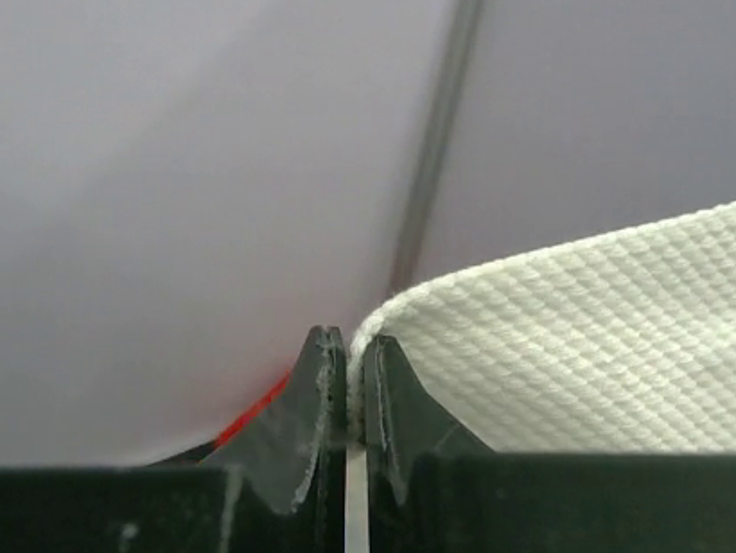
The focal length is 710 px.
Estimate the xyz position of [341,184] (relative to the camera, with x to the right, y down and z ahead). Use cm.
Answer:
(-3.6, -13.0, 99.0)

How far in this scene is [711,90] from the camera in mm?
799

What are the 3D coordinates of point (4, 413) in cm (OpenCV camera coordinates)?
(-40.8, 15.4, 79.3)

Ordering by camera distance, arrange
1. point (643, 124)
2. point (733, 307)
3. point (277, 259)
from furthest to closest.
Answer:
point (277, 259), point (643, 124), point (733, 307)

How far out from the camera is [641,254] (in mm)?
184

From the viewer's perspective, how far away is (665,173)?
85.5 centimetres

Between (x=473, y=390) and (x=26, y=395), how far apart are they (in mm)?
756

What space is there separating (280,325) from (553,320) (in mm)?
890

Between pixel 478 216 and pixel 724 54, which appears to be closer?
pixel 724 54

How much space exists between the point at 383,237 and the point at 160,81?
477 millimetres

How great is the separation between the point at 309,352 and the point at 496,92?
924 mm

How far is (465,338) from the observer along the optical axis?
0.170 metres

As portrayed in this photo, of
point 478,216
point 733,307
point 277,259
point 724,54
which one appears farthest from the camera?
point 478,216

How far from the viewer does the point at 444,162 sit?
3.542ft

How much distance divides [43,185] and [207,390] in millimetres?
409

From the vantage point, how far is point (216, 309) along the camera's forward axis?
0.940m

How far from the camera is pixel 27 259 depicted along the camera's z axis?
0.722 m

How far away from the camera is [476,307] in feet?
0.553

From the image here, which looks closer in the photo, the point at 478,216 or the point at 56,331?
the point at 56,331

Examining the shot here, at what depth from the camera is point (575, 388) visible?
18.1 cm

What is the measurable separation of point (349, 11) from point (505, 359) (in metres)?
0.762

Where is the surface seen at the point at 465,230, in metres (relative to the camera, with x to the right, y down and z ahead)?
(0.150, -0.071, 1.080)
